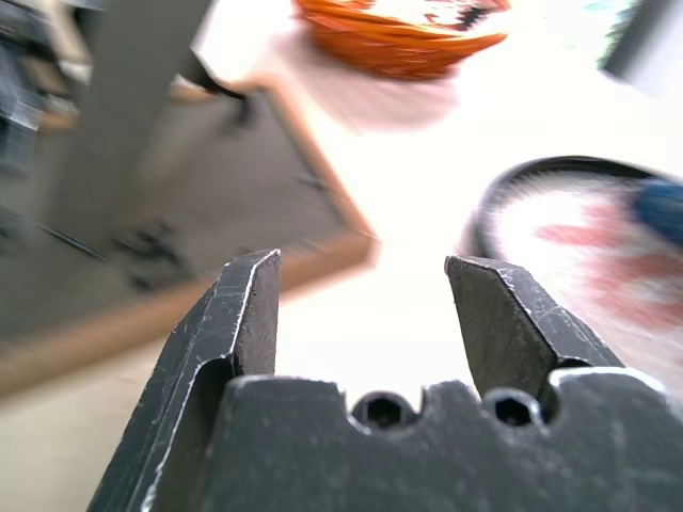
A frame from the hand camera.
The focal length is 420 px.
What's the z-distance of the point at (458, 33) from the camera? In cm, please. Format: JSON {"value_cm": 36.8}
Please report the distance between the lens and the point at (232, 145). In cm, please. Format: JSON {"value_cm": 27.6}
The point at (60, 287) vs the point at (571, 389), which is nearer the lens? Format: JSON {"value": "point at (571, 389)"}
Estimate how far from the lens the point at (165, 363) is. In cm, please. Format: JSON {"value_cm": 6.4}
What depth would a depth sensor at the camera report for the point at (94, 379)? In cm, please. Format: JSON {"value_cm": 17.6}
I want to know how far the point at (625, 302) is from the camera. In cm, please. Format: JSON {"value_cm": 23.7}
